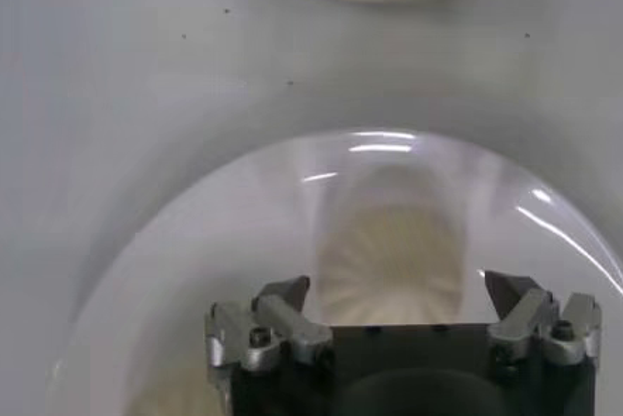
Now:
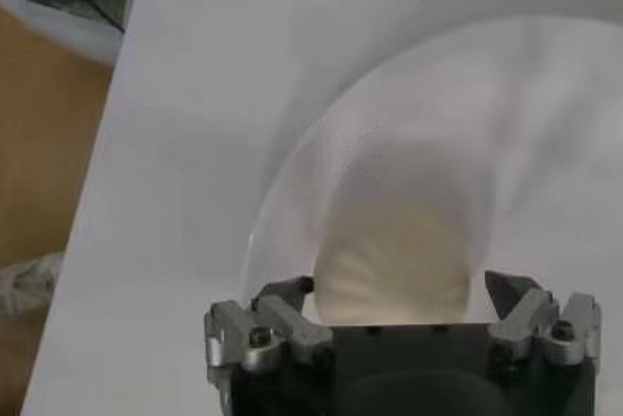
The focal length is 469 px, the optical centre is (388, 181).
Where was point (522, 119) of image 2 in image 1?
[319, 228]
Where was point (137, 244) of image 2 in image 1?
out of view
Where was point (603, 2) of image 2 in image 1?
[379, 99]
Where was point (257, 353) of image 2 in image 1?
on the gripper
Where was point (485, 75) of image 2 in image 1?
[270, 196]
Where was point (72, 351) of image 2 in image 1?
out of view
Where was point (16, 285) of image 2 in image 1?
out of view
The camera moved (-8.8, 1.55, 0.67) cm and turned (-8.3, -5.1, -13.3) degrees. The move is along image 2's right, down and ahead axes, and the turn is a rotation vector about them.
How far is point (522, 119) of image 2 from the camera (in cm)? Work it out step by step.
In image 1: (319, 228)
Lens distortion: small
With the camera's turn undone = (319, 228) rotated by (8.3, 5.1, 13.3) degrees = (360, 148)
Shift in x = 360 − 522 = -162 px
Pixels from centre = 360 − 388 = -28 px
Depth = (focal length × move right − pixels from centre × move ahead) ÷ shift = (469 × (-8.8) − (-28) × 0.67) ÷ (-162) = (-4127.2 − (-18.76)) ÷ (-162) = -4108.44 ÷ (-162) = 25.4 cm
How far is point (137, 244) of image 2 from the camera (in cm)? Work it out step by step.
In image 1: out of view, so can't triangulate
Estimated depth ≈ 25.9 cm
